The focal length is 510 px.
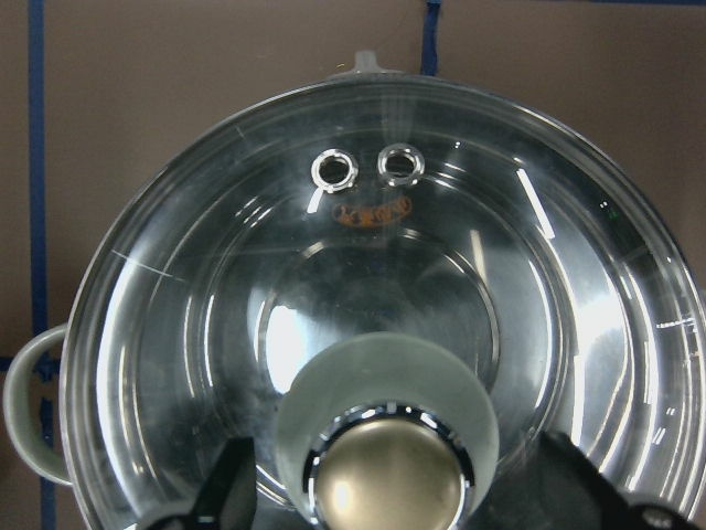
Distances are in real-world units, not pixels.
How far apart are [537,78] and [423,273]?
0.141 metres

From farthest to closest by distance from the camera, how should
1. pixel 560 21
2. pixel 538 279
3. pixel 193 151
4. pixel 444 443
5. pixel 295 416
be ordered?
pixel 560 21, pixel 538 279, pixel 193 151, pixel 295 416, pixel 444 443

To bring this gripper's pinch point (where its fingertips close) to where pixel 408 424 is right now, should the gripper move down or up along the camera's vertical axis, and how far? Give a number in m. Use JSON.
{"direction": "up", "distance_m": 0.018}

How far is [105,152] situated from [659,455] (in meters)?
0.332

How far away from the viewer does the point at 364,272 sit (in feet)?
0.905

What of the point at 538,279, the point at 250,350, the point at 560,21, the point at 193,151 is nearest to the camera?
the point at 193,151

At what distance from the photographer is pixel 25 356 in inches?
8.14

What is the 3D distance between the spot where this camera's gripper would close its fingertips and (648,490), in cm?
11.0

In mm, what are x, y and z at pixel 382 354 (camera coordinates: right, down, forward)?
(8, 26, 148)

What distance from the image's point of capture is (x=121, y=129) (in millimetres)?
318

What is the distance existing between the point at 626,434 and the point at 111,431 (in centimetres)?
20.4

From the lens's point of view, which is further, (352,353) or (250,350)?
(250,350)

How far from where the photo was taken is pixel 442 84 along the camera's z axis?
0.184m

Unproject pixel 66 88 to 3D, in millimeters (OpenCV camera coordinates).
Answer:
(-179, -109, 317)

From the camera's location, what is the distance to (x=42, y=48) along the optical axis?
0.315 m

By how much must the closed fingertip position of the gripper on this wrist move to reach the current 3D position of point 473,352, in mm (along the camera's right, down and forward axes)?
(53, -10, 119)

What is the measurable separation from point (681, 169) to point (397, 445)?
0.282 meters

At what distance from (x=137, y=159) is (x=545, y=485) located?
28.9cm

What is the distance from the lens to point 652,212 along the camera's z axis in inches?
7.25

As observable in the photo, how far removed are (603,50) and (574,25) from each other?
23 mm

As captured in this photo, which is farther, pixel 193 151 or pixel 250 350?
pixel 250 350

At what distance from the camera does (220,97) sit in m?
0.315

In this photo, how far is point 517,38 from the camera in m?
0.307

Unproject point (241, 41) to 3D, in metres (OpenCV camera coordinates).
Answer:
(-0.069, -0.136, 0.312)

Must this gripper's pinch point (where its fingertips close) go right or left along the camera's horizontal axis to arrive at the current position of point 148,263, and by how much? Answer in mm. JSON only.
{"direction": "left", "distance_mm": 92}

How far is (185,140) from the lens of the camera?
31.8 centimetres

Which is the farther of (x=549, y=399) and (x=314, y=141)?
(x=549, y=399)
